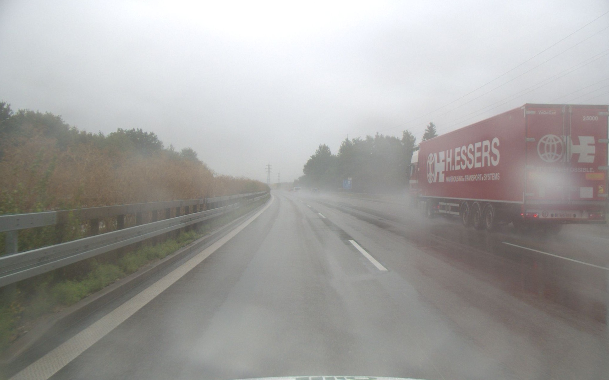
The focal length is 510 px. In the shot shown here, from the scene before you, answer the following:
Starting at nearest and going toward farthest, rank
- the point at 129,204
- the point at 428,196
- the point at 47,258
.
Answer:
1. the point at 47,258
2. the point at 129,204
3. the point at 428,196

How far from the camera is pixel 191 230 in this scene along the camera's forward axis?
50.1 ft

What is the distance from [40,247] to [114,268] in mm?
1288

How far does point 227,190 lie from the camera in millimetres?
27692

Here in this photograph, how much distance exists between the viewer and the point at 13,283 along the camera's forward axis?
238 inches

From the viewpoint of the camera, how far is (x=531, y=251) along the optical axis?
13339 millimetres

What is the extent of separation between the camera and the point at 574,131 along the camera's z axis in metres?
14.6

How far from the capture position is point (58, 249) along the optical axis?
710 centimetres

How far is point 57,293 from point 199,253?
17.6ft

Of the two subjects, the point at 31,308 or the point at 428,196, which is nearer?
the point at 31,308

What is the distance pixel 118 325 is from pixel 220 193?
18344 millimetres

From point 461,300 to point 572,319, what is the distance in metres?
1.51

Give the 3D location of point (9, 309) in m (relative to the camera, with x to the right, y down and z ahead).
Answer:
(-3.08, 1.20, 5.26)

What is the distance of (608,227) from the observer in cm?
1451

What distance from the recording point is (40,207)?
7.04m

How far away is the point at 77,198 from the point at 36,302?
2635 mm

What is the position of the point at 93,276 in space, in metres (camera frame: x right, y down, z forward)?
(-3.14, 1.24, 7.45)

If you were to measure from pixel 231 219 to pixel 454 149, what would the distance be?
1056 centimetres

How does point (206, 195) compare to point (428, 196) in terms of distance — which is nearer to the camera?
point (206, 195)

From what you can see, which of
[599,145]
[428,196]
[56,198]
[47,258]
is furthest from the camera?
[428,196]

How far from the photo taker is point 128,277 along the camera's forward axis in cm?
823

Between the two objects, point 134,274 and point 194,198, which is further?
point 194,198

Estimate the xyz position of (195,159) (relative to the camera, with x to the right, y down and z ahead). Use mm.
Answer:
(-4901, -1128, 21988)
